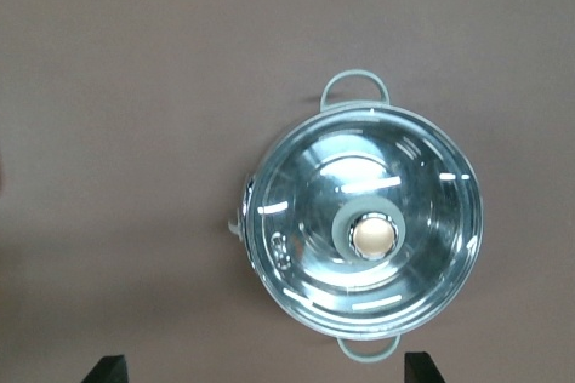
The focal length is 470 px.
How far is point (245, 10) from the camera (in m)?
0.576
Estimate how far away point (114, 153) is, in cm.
59.5
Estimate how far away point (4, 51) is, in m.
0.577
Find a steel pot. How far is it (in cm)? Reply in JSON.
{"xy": [360, 224], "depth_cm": 42.5}
